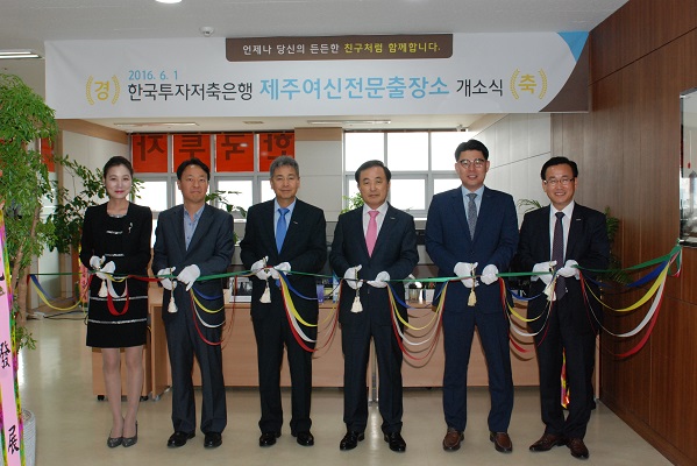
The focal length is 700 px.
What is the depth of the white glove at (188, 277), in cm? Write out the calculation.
Edge pixels: (197, 265), (181, 283)
Real size ≈ 13.5 cm
Size in the image = √((197 − 181)² + (283 − 265)²) = 24 px
Distance from the camera = focal length × real size ÷ size in the image = 700 × 13.5 ÷ 24 = 393.8 cm
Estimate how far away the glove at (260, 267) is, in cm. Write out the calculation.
Edge pixels: (265, 256), (265, 280)
Real size ≈ 13.3 cm
Size in the image = 280 − 256 = 24 px
Distance from the camera = focal length × real size ÷ size in the image = 700 × 13.3 ÷ 24 = 387.9 cm
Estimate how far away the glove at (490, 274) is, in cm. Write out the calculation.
Edge pixels: (489, 264), (489, 285)
Real size ≈ 11.3 cm
Size in the image = 285 − 264 = 21 px
Distance from the camera = focal length × real size ÷ size in the image = 700 × 11.3 ÷ 21 = 376.7 cm
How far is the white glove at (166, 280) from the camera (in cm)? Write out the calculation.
Edge pixels: (166, 267), (166, 290)
Real size ≈ 12.5 cm
Size in the image = 290 − 267 = 23 px
Distance from the camera = focal length × real size ÷ size in the image = 700 × 12.5 ÷ 23 = 380.4 cm
